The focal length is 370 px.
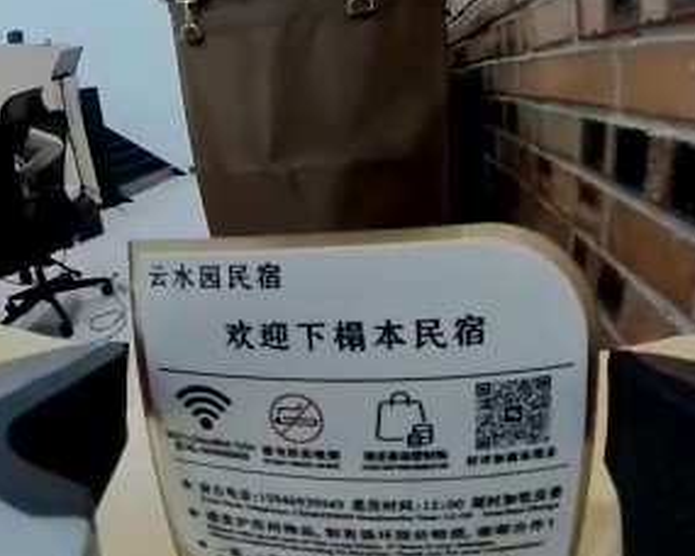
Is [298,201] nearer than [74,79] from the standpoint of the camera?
Yes

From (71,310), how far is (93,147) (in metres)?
2.395

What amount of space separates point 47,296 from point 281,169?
185.7 centimetres

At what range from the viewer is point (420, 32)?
0.360 m

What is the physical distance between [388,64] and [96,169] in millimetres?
4021

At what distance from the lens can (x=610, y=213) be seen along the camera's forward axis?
27.1 cm

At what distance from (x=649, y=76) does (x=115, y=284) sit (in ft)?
7.773

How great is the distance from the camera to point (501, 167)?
593 millimetres

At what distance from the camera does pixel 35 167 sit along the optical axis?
52.67 inches

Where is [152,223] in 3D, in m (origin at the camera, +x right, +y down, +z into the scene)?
(-1.721, -0.417, 3.026)

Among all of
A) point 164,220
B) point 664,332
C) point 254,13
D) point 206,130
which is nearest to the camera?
point 664,332

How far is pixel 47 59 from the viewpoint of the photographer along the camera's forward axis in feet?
8.167

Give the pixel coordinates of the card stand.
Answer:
(359, 413)

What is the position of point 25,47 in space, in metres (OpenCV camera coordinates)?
(-2.990, -1.853, 2.261)

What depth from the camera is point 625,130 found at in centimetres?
22.2

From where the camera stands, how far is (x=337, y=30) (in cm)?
36.0

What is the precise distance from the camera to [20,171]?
127.7cm

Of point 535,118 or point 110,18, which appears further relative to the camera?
point 110,18
